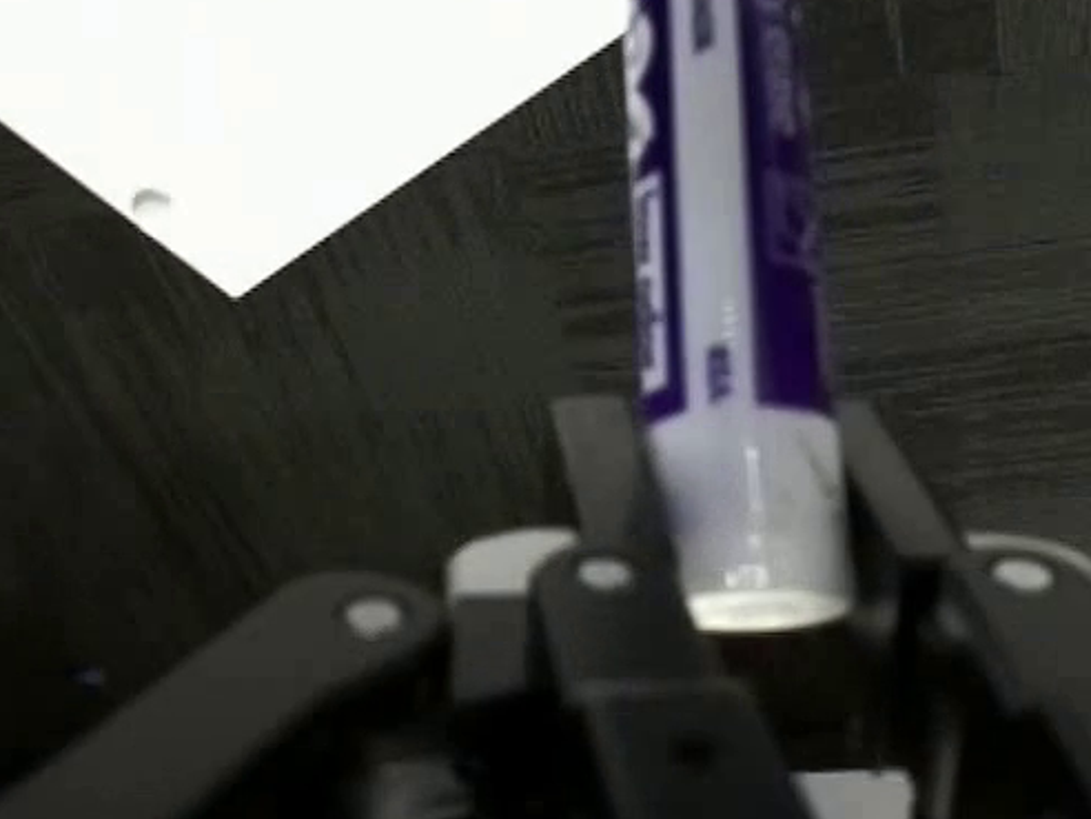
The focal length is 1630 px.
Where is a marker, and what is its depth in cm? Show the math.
Pixel: (719, 103)
Endpoints: (627, 94), (802, 79)
Span in pixels = sqrt((802 - 627)^2 + (94 - 79)^2) = 176 px
Real span ≈ 1.8 cm
Distance = focal length * real span / span in pixels = 1630 * 1.8 / 176 = 16.7 cm
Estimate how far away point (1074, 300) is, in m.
1.268
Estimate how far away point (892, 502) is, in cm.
14.4
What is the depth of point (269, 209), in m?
0.417
